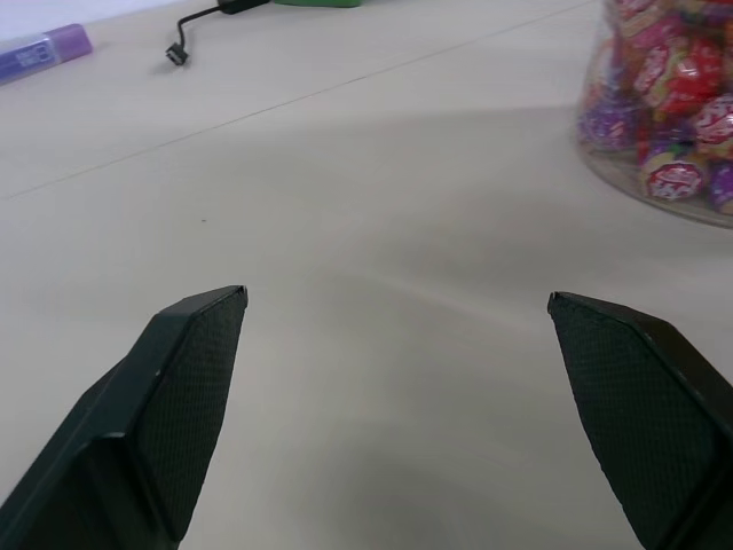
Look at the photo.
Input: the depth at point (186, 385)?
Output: About 0.07 m
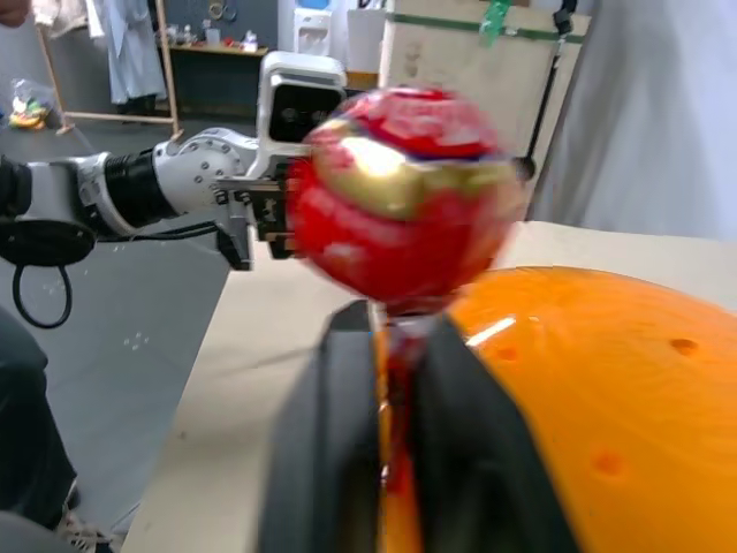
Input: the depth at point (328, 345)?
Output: About 0.07 m
